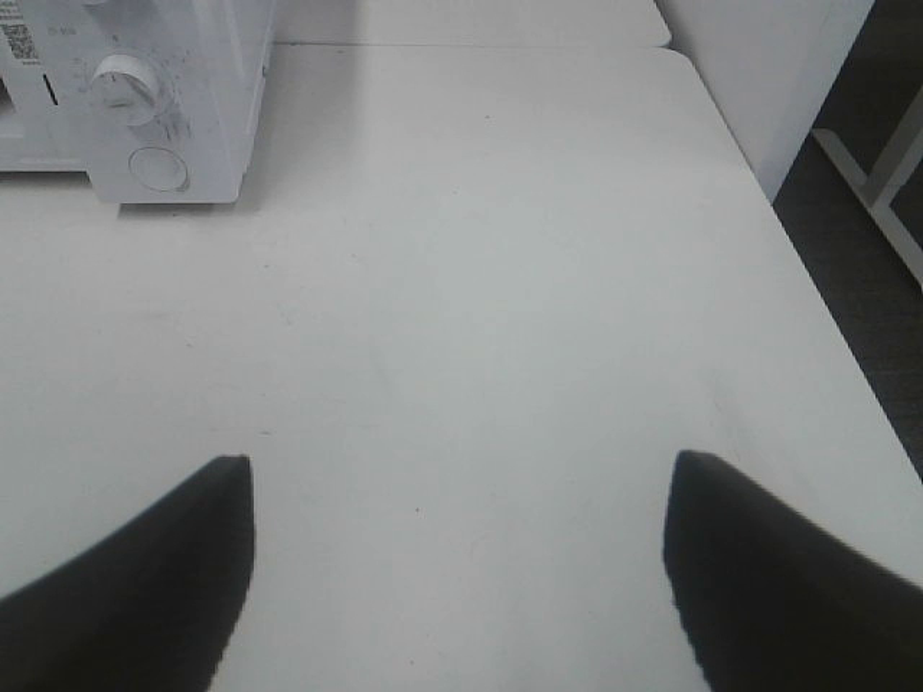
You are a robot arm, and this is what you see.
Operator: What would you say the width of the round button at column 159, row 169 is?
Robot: 3.6 centimeters
